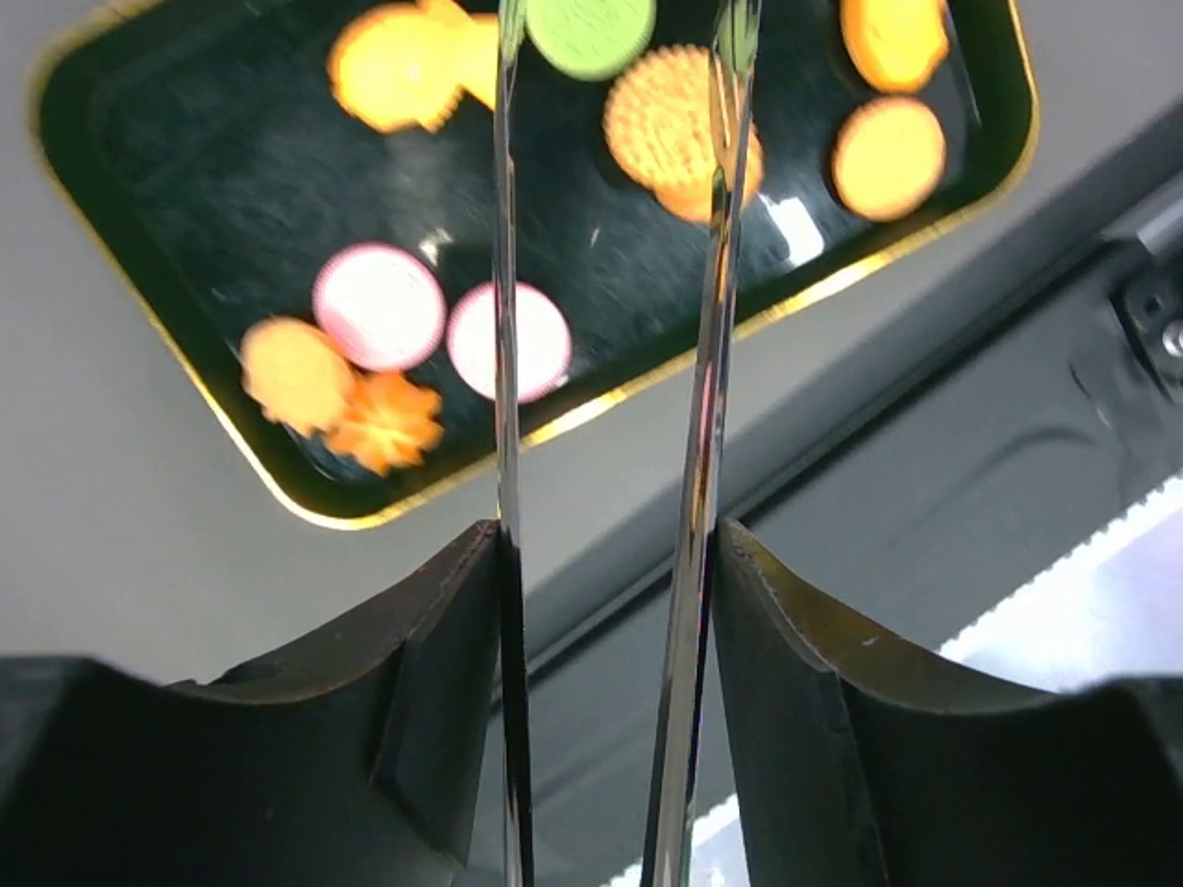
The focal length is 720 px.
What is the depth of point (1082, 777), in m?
0.04
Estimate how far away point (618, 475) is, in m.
0.31
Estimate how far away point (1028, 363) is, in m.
0.32
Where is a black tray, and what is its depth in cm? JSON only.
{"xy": [198, 139], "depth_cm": 24.5}
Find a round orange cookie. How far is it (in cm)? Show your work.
Pixel: (389, 425)
Edge pixels: (349, 404), (431, 447)
Span in the image = √((431 − 349)² + (447 − 404)²) = 93 px
True span ≈ 3.5 cm
Depth = focal length × true span ÷ span in the image = 720 × 3.5 ÷ 93 = 27.1 cm
